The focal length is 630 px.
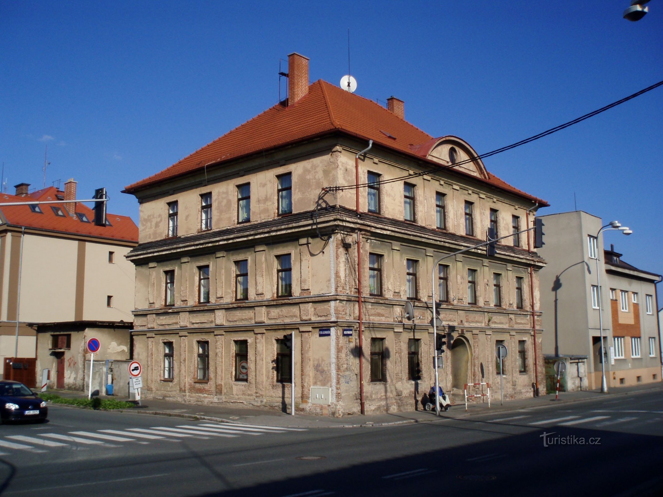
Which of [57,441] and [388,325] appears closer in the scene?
[57,441]

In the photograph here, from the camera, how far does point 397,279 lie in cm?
2689

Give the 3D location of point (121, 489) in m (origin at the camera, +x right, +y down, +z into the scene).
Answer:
(-3.26, 3.75, 9.82)

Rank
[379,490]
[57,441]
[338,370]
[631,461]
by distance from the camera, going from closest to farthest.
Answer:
[379,490], [631,461], [57,441], [338,370]

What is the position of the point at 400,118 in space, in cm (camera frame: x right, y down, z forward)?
(391, -740, 3584)

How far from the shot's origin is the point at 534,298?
36062mm

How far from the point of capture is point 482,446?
49.0ft

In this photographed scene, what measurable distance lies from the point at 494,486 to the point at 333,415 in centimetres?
1375

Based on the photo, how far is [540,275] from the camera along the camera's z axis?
44.9 metres

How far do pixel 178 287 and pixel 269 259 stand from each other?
6.46 m

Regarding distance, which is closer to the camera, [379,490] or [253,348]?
[379,490]

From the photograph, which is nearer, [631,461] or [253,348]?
[631,461]

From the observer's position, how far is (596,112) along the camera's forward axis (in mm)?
14258

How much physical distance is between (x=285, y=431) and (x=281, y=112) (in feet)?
53.7

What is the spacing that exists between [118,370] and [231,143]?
13.4 meters

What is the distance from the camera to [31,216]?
4788cm

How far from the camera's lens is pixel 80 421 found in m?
21.0

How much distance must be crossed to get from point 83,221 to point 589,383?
132 feet

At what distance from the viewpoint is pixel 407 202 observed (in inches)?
1117

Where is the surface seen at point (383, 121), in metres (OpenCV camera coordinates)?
(2.56, -6.28, 31.34)

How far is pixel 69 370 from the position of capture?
3781 centimetres

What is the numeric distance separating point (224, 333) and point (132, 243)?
27666 millimetres

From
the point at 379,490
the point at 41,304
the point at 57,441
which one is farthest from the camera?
the point at 41,304
